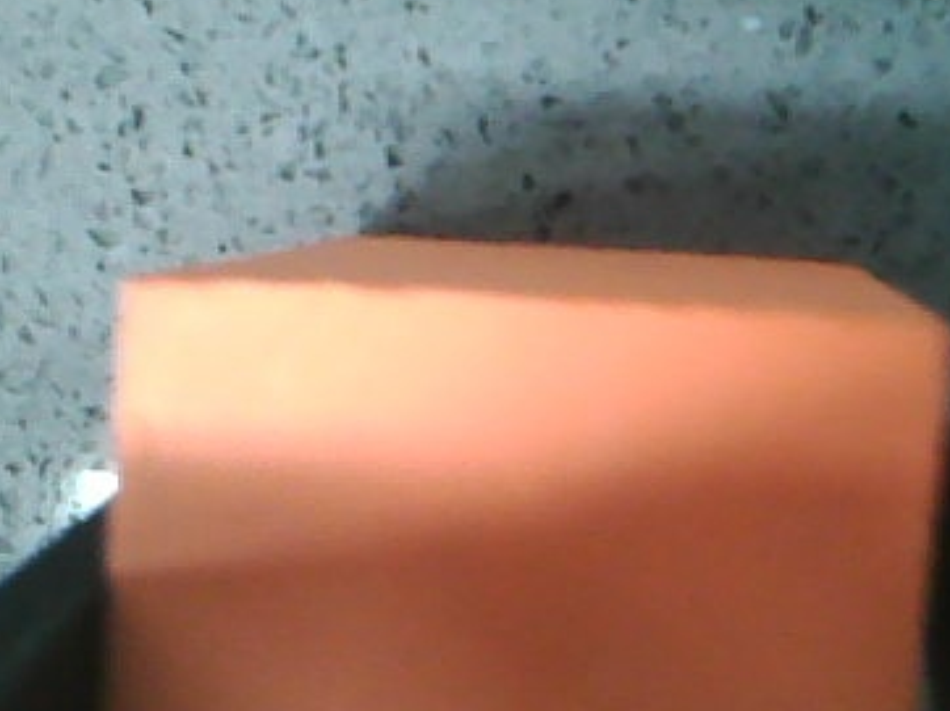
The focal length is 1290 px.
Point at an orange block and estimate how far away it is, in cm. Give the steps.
Pixel: (505, 539)
Endpoints: (111, 534), (927, 559)
Size in pixels = √((927 - 111)² + (559 - 534)²) = 816 px
Physical size ≈ 5.7 cm
Distance from the camera = focal length × physical size / size in pixels = 1290 × 5.7 / 816 = 9.0 cm
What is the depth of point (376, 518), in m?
0.090
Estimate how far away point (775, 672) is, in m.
0.087
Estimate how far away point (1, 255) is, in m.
0.160
